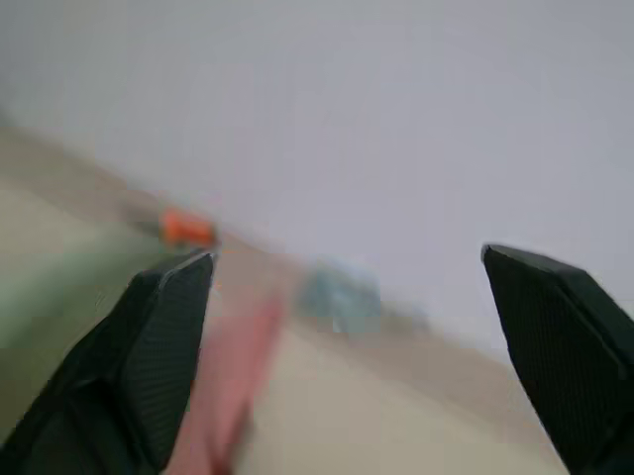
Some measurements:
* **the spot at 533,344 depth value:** 8 centimeters
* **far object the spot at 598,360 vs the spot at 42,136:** the spot at 42,136
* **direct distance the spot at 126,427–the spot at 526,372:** 8 centimeters
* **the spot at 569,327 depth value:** 7 centimeters
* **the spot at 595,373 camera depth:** 6 centimeters
